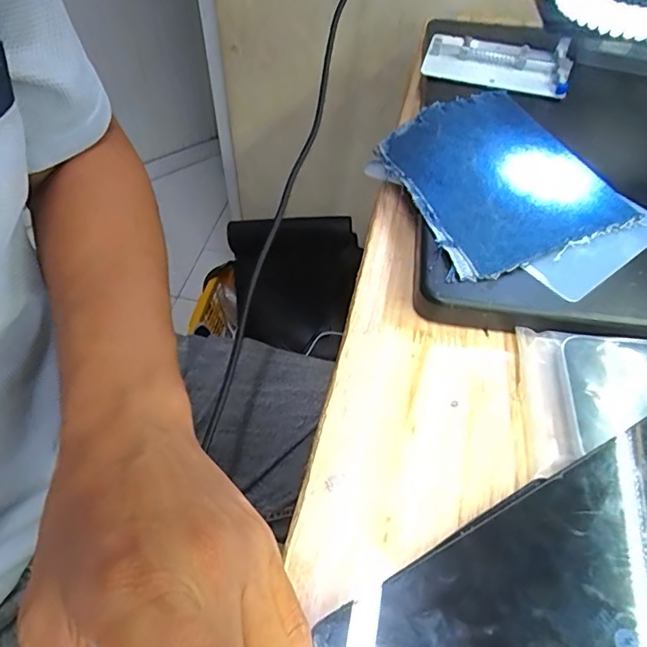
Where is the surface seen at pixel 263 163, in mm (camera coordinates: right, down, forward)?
(-93, -248, 787)

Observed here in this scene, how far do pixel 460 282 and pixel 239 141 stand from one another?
63.0 cm

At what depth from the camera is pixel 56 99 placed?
0.263m

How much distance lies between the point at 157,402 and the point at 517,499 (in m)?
0.162

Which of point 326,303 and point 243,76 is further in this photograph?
point 326,303

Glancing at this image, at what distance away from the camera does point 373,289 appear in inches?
12.60

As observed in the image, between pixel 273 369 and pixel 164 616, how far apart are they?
32.2 cm

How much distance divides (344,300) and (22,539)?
2.189ft

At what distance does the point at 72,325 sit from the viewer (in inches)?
9.43

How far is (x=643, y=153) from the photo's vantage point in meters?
0.432

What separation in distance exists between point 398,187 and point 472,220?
0.067 metres

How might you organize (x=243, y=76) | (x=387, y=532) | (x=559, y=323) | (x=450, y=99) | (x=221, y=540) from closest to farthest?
(x=221, y=540), (x=387, y=532), (x=559, y=323), (x=450, y=99), (x=243, y=76)

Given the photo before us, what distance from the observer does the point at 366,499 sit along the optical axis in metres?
0.238

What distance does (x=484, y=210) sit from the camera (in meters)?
0.318

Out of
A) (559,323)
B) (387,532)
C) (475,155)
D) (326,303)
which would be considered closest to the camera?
(387,532)

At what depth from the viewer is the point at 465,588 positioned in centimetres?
19.8

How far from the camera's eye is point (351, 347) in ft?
0.958

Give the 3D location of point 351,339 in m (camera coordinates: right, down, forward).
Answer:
(0.016, 0.009, 0.295)

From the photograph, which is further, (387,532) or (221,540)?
(387,532)

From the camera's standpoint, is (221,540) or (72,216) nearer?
(221,540)

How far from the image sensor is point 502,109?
1.291 feet

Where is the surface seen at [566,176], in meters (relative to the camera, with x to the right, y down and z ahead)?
(0.162, -0.098, 0.337)

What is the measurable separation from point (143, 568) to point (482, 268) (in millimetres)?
232
